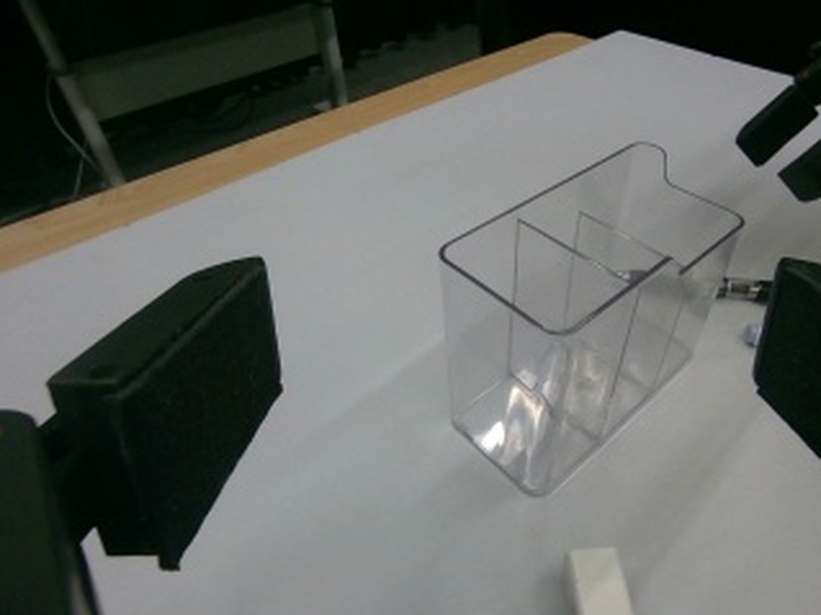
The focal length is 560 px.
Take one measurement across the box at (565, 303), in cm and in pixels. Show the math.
Physical size ≈ 14.9 cm
Edges: (450, 414), (682, 192)
Size in the image = √((682 − 450)² + (414 − 192)²) = 321 px
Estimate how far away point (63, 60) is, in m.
1.321
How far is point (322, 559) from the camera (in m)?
0.221
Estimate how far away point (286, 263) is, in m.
0.359
